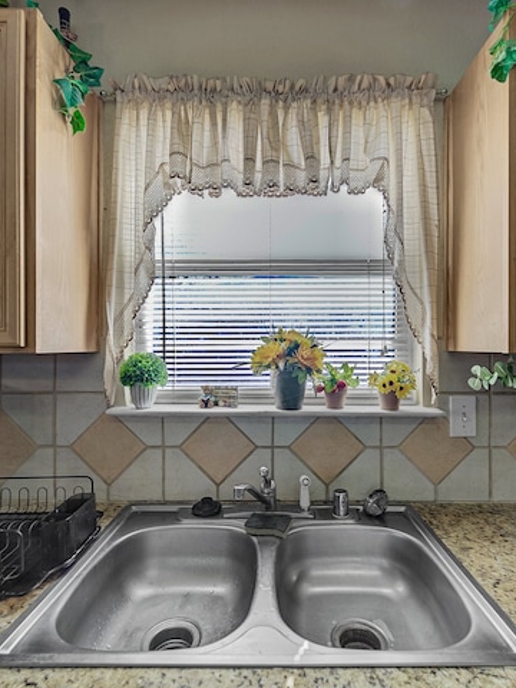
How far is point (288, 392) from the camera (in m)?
1.390
